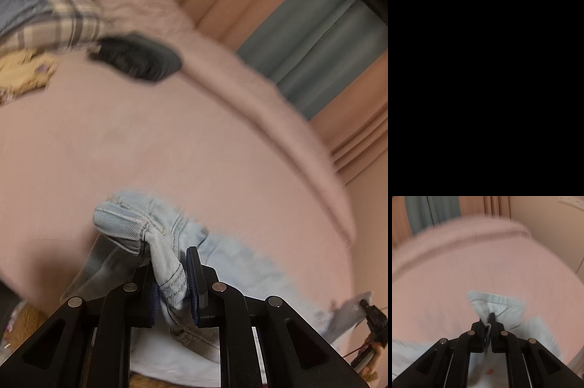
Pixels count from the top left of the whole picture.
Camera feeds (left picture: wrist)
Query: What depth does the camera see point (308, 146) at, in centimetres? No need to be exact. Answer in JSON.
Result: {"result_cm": 91}
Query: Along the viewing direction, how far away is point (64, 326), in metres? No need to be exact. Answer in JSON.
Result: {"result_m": 0.04}
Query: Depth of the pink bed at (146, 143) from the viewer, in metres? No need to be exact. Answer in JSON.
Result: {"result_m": 0.28}
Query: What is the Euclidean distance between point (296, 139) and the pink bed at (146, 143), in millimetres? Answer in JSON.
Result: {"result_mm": 727}
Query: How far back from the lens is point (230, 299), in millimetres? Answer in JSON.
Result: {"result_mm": 68}
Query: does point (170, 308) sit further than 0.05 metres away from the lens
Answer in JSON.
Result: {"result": true}
